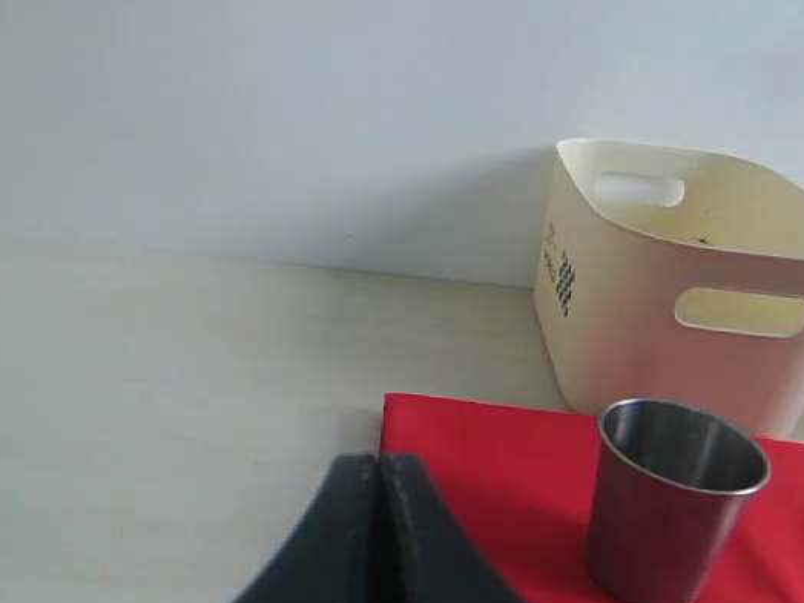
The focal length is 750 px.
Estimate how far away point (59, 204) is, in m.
0.69
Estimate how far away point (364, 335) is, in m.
0.59
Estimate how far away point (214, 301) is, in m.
0.62
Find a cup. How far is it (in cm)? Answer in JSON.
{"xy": [671, 504], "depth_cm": 32.6}
